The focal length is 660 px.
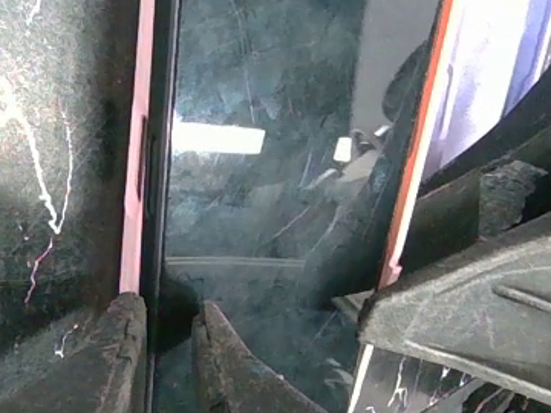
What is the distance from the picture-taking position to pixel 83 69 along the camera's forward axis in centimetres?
12.6

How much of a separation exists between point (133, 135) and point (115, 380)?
0.057 metres

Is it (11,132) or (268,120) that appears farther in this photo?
(268,120)

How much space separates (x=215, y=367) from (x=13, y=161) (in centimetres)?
5.6

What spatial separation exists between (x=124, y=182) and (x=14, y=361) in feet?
0.153

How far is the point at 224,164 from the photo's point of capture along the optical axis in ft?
0.452

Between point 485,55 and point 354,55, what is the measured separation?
0.125 m

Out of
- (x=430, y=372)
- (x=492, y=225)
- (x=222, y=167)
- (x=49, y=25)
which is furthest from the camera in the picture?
(x=430, y=372)

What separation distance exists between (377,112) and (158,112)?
2.10 inches

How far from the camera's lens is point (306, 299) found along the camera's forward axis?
0.553ft

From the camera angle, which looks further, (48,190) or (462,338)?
(462,338)

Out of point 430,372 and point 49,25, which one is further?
point 430,372

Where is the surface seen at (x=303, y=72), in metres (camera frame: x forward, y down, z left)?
(0.139, -0.027, -0.005)

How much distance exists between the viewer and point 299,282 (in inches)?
6.48

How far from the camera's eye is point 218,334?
0.117 metres

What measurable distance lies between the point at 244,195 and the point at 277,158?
0.035 feet

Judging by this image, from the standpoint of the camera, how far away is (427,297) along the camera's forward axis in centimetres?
16.6

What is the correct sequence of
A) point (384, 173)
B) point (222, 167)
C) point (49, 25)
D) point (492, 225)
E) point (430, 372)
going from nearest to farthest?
1. point (49, 25)
2. point (222, 167)
3. point (384, 173)
4. point (492, 225)
5. point (430, 372)

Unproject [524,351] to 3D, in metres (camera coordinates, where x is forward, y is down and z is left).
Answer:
(0.185, 0.039, -0.065)

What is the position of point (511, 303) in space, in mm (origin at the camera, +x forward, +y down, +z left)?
(176, 25, -59)

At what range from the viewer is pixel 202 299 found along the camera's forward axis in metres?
0.148

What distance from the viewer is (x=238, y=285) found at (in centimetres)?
15.3

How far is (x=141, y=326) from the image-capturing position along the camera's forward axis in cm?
13.0
